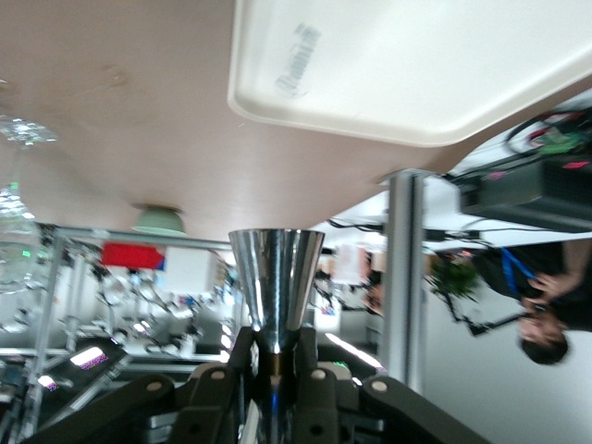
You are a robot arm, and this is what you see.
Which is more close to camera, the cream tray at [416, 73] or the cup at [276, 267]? the cup
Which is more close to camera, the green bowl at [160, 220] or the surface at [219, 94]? the surface at [219, 94]
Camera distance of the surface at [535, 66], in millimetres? about 242 millimetres
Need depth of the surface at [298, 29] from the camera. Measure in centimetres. about 22.2 centimetres
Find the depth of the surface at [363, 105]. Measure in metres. about 0.315 metres
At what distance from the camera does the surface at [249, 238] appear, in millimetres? about 137 millimetres
